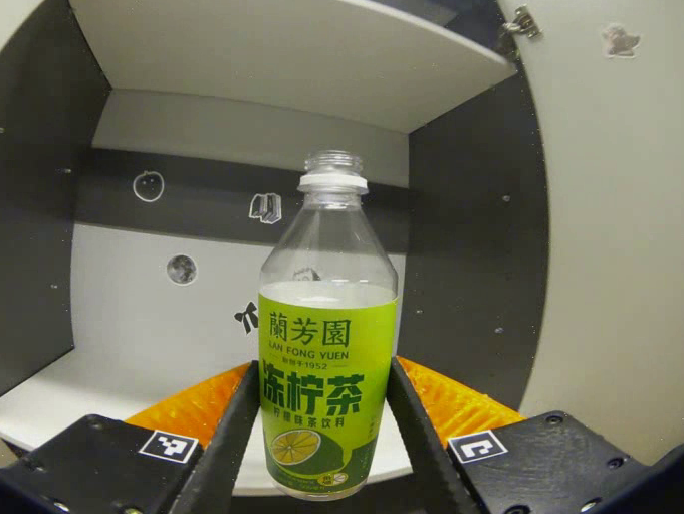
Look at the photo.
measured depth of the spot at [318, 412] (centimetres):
11.3
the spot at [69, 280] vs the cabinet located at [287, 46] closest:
cabinet located at [287, 46]
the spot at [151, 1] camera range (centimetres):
16.0
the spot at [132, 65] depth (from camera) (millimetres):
262
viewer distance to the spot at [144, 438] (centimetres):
6.6
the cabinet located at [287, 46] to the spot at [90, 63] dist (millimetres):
239
